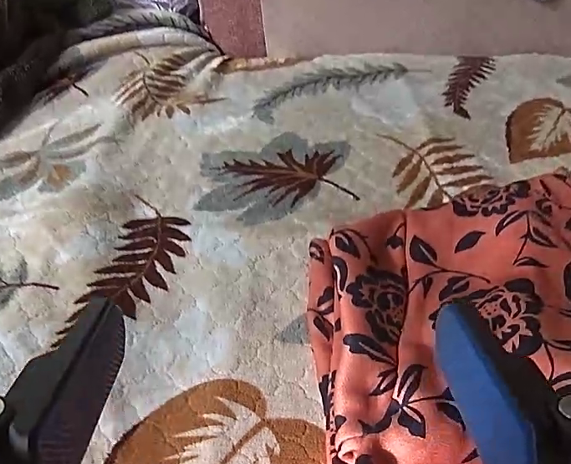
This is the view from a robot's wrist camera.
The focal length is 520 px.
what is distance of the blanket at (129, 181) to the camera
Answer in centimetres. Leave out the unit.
48.5
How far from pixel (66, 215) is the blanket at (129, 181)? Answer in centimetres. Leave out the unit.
8.1
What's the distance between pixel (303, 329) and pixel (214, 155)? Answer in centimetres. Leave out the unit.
23.7
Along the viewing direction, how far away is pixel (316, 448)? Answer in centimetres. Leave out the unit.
29.3
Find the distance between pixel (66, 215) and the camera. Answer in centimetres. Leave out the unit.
42.5
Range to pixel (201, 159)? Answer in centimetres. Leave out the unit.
52.1
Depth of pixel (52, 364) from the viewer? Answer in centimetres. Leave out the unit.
8.9
